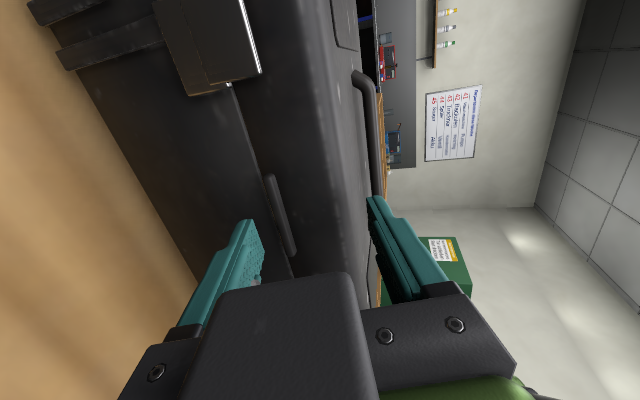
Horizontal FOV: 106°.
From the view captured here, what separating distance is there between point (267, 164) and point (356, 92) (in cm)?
13.0

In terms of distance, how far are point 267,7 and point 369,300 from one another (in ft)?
0.844

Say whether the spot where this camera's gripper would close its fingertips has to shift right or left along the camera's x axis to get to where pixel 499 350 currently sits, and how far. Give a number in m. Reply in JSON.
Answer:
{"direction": "right", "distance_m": 0.045}

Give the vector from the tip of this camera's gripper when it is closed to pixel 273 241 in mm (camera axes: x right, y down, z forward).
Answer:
(-33, 16, 36)

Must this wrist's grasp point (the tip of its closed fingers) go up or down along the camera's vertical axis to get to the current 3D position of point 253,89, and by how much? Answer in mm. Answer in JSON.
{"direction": "up", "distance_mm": 80}

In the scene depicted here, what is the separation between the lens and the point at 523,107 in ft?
9.640

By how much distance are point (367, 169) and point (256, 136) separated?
177mm

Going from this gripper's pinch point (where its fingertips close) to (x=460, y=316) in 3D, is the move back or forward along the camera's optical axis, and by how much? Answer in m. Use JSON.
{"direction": "back", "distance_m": 0.095}

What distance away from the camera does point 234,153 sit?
162 mm

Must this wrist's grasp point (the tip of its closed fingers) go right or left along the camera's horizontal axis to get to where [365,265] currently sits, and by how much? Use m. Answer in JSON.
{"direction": "right", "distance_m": 0.051}

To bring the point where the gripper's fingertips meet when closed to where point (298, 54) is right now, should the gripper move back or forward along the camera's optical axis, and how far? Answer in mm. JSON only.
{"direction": "back", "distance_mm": 33}

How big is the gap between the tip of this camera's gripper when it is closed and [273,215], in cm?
3.3

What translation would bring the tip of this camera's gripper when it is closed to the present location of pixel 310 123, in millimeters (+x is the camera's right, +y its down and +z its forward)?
(-1, -62, -17)

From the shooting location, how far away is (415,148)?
3481 mm

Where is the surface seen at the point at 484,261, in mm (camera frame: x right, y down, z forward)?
(1905, 712, 2783)

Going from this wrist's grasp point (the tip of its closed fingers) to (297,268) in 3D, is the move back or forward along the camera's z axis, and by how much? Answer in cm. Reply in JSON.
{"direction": "forward", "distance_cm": 4.4}

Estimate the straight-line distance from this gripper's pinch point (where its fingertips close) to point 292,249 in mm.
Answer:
39

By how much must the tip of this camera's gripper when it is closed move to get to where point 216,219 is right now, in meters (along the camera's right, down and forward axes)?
(-0.081, -0.001, 0.043)

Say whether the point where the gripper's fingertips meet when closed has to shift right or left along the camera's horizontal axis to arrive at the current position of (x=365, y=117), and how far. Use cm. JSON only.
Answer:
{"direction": "right", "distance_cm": 4.6}

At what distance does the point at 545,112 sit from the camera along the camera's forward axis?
2910mm
